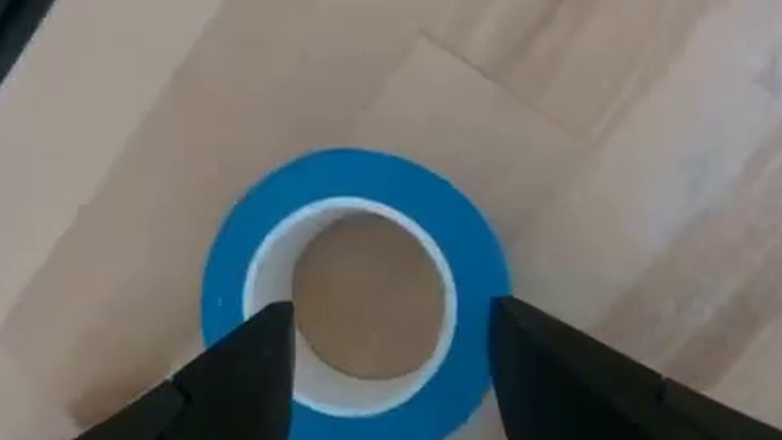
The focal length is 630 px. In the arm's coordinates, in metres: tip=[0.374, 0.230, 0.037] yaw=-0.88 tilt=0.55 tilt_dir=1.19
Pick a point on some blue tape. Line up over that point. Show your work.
Blue tape: at (386, 437)
Going straight down, the gripper lands at: (417, 312)
Offset right in the image ≈ -0.004 m
Offset up in the image ≈ -0.025 m
Image right, in the arm's axes = (cos(yaw), sin(yaw)) = (cos(-0.88), sin(-0.88)) = (0.637, -0.771)
Image up, in the arm's axes = (-sin(yaw), cos(yaw)) = (0.771, 0.637)
Move = offset right × image right + offset up × image up = -0.004 × (0.637, -0.771) + (-0.025) × (0.771, 0.637) = (-0.022, -0.013) m
New position = tip + move = (0.374, 0.230) + (-0.022, -0.013) = (0.352, 0.217) m
Length of the move = √((-0.022)² + (-0.013)²) = 0.026 m
Lined up to begin with (within 0.02 m)? 0.026 ≥ 0.02, so no
